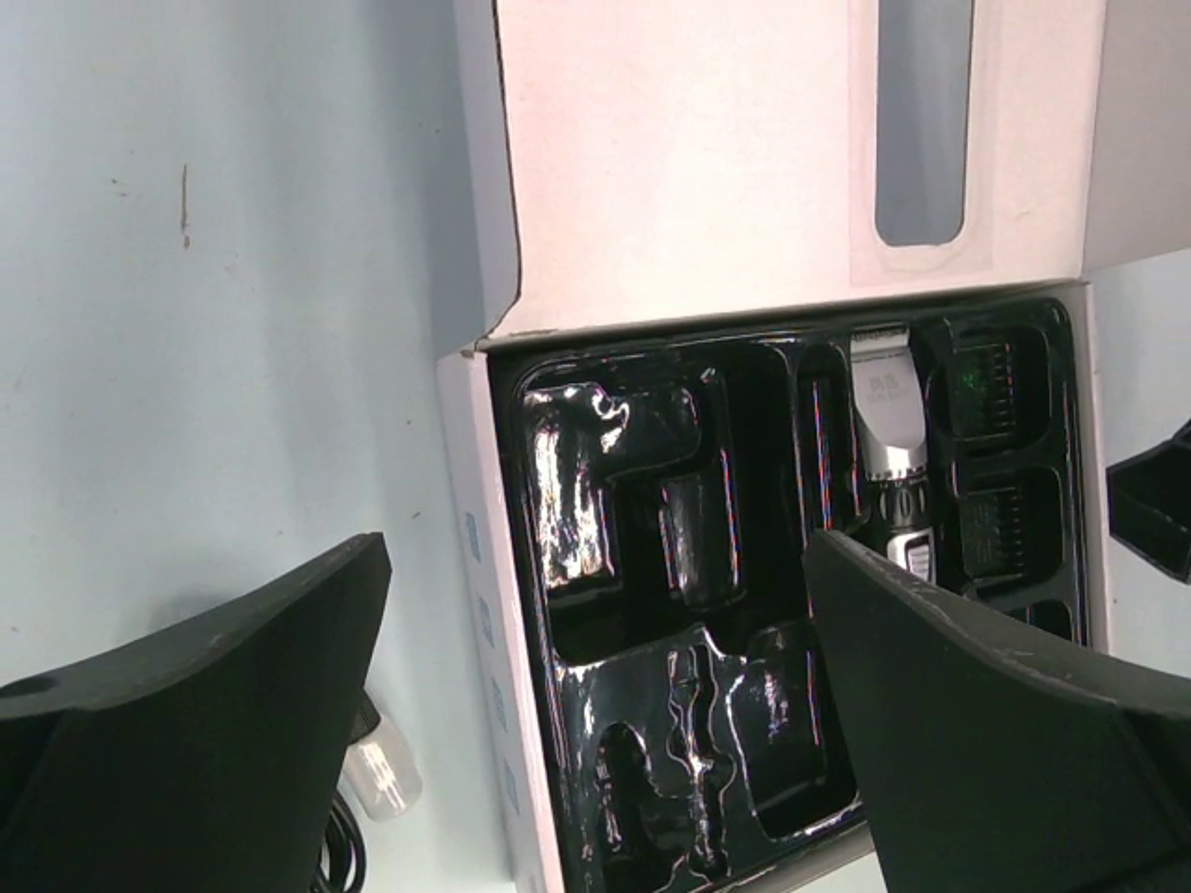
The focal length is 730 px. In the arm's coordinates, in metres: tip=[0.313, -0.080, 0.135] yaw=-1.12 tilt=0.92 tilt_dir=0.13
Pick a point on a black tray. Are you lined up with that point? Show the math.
Black tray: pixel (615, 616)
Spot straight below the gripper: (506, 507)
Gap right in the image ≈ 0.047 m
Gap up in the image ≈ -0.044 m
Image right, in the arm's axes = (cos(yaw), sin(yaw)) = (cos(-1.12), sin(-1.12)) = (0.436, -0.900)
Image up, in the arm's axes = (-sin(yaw), cos(yaw)) = (0.900, 0.436)
Move = gap right * image right + gap up * image up = 0.047 * (0.436, -0.900) + (-0.044) * (0.900, 0.436) = (-0.019, -0.061) m
Target = tip + move = (0.313, -0.080) + (-0.019, -0.061) = (0.294, -0.141) m
Length of the move = sqrt((-0.019)^2 + (-0.061)^2) = 0.064 m
Lined up (within 0.02 m)? 0.064 >= 0.02, so no
